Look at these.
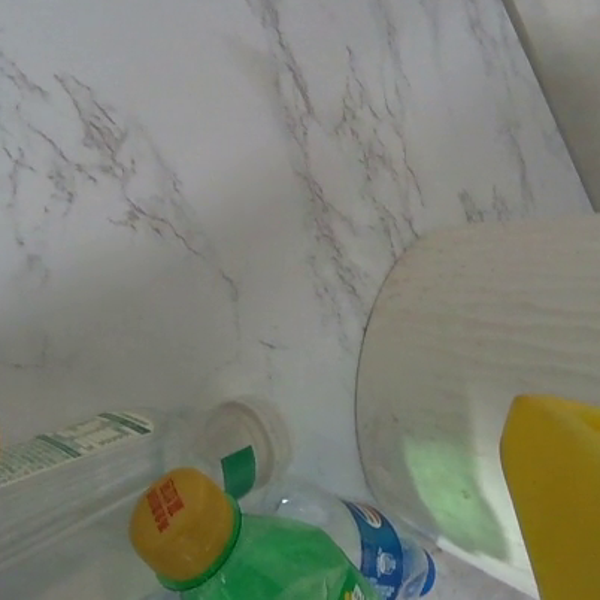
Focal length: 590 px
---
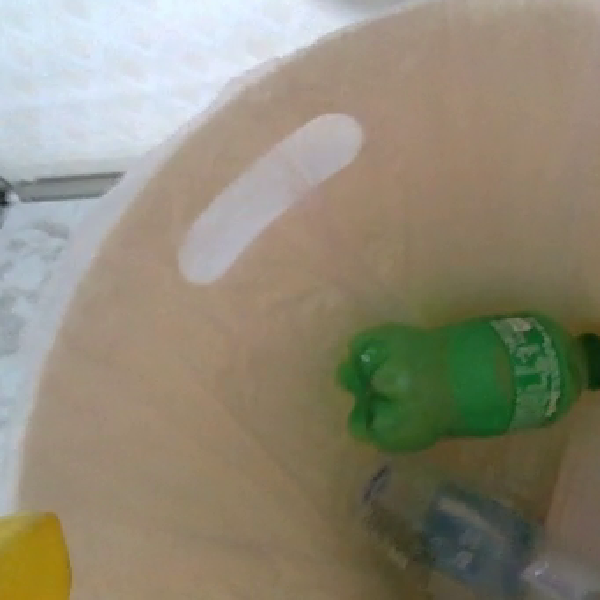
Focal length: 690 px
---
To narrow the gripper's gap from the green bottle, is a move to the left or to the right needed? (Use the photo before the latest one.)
left
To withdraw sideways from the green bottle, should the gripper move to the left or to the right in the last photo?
left
